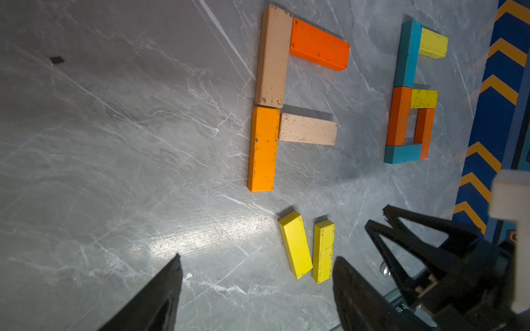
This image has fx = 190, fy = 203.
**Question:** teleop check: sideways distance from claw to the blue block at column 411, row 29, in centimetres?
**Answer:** Around 23.3 cm right.

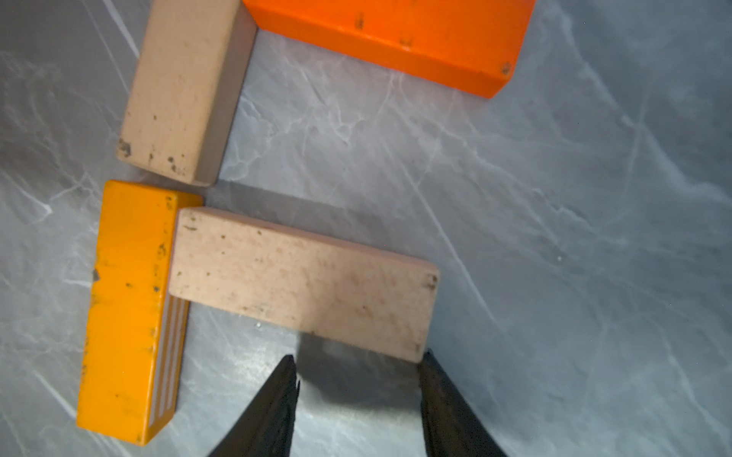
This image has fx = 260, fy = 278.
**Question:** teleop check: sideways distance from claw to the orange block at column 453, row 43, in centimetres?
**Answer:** Around 2.8 cm right.

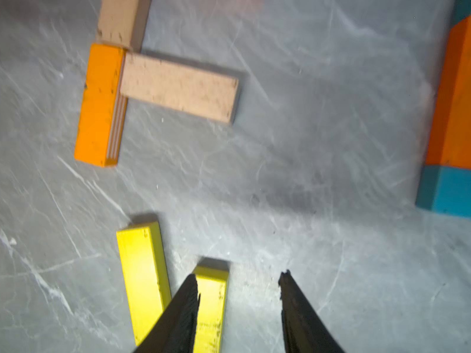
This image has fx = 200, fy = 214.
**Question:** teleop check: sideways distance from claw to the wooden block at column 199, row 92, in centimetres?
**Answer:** Around 3.1 cm left.

